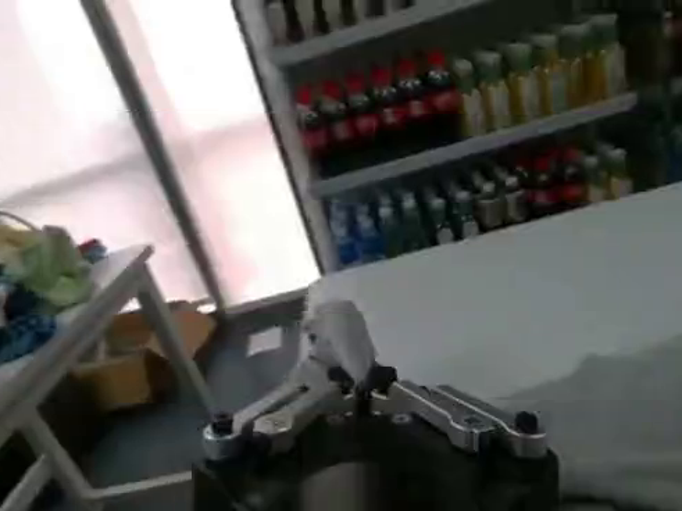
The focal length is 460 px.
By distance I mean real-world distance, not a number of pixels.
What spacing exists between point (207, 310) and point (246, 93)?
3.380 ft

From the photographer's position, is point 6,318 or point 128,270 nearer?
point 6,318

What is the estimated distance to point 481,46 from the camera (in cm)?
148.3

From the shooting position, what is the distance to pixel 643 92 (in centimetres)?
117.6

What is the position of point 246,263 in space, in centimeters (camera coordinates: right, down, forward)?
(-44.5, 3.6, 214.7)

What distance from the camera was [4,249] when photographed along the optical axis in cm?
82.1

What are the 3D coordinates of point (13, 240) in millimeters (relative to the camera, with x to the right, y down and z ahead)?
(-622, -28, 851)

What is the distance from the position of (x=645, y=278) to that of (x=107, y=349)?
2.211 m

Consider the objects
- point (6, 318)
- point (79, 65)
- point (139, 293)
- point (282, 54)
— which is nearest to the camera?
point (6, 318)

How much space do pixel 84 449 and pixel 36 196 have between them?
1141 millimetres

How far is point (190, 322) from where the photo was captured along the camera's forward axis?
6.401 ft

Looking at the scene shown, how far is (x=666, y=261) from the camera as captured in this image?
40.6 centimetres

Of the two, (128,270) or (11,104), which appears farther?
(11,104)

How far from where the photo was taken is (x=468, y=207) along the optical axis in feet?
4.360

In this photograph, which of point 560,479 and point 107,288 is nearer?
point 560,479

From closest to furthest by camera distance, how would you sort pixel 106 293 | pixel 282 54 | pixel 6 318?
pixel 6 318 → pixel 106 293 → pixel 282 54

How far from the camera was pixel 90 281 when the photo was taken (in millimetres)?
809

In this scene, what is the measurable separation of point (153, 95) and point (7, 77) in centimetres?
59.2

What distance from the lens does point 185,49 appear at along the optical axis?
1785 millimetres

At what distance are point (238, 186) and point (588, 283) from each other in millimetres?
1761

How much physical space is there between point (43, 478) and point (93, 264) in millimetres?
639

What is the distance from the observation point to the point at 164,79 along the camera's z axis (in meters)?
1.829

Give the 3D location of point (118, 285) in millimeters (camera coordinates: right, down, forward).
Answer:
(-423, 57, 860)
